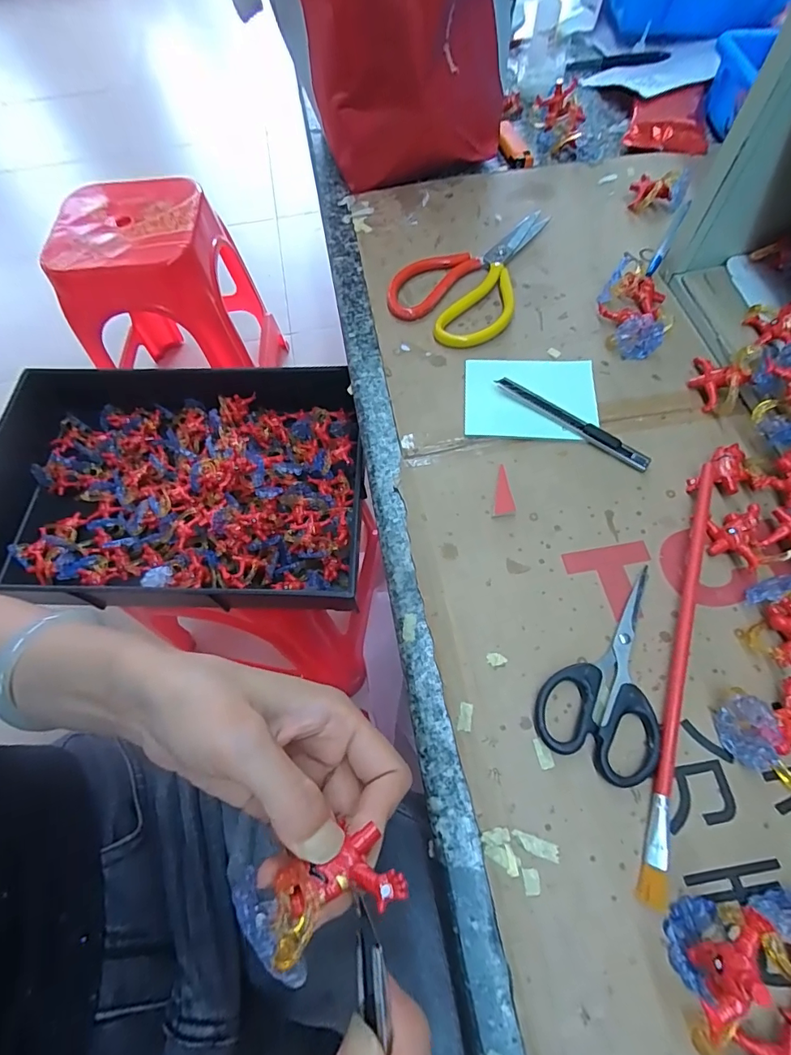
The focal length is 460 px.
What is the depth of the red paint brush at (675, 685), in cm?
27.1
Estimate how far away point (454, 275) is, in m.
0.416
